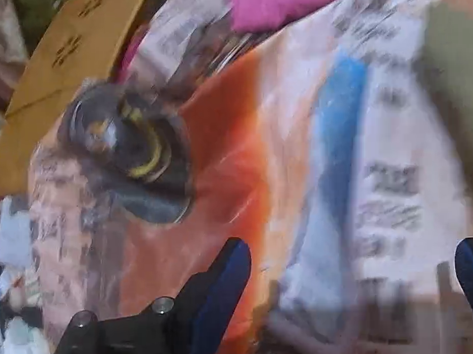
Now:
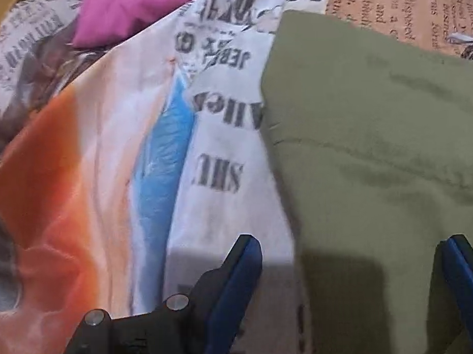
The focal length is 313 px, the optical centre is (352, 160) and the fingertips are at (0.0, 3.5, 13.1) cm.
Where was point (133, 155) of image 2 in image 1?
[309, 100]
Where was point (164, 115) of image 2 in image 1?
[335, 72]
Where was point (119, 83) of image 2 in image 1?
[292, 52]
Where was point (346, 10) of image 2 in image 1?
[456, 4]
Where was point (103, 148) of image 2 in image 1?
[282, 96]
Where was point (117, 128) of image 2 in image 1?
[293, 83]
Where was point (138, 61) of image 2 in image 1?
[308, 38]
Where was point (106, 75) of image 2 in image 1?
[281, 47]
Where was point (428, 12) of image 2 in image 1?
out of view
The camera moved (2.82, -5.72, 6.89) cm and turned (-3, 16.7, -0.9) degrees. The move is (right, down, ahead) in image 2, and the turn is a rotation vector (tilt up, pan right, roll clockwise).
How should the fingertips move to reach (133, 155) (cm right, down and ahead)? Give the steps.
In image 1: (309, 100)
Lens distortion: large, but it has little effect on this depth
Corrected for the turn = (309, 100) rotated by (3, -16.7, 0.9) degrees = (209, 75)
Parallax in y = 75 - 155 = -80 px
Pixels from centre = 75 - 160 = -85 px
Depth = (focal length * move down - pixels from centre * move ahead) / parallax = (313 * (-5.72) - (-85) * 6.89) / (-80) = (-1790.36 - (-585.65)) / (-80) = -1204.71 / (-80) = 15.1 cm
Right of the camera ≈ -12.9 cm
Down from the camera ≈ -0.3 cm
Offset = (right, down, depth) - fingertips = (-12.9, -0.3, 15.1) - (0.0, 3.5, 13.1) = (-12.9, -3.8, 2.0) cm
Is that point where the fingertips would close? no
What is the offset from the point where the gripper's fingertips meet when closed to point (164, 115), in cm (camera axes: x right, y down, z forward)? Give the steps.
In image 1: (335, 72)
Lens distortion: too large to triangulate
Depth ≈ 15.2 cm
Right of the camera ≈ -10.6 cm
Down from the camera ≈ -2.5 cm
Offset = (right, down, depth) - fingertips = (-10.6, -2.5, 15.2) - (0.0, 3.5, 13.1) = (-10.6, -6.0, 2.1) cm
Is that point where the fingertips would close? no
